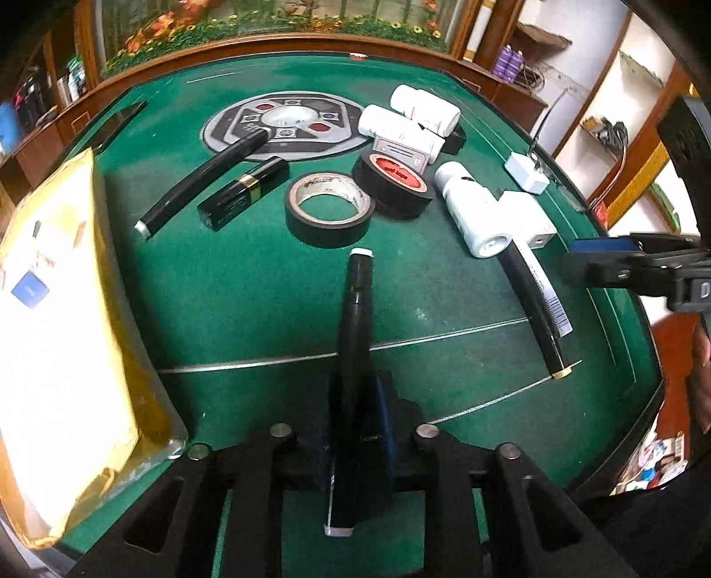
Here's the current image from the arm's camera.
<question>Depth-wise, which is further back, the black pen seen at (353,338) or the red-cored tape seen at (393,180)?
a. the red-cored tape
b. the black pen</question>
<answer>a</answer>
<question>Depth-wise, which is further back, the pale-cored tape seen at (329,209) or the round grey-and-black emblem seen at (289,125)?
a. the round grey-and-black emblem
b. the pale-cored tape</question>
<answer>a</answer>
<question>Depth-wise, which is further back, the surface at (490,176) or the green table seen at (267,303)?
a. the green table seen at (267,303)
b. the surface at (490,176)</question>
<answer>b</answer>
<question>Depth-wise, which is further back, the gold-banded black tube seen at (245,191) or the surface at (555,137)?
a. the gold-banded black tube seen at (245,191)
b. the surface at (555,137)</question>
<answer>b</answer>
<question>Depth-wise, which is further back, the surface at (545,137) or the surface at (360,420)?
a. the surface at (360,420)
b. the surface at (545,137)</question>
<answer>b</answer>
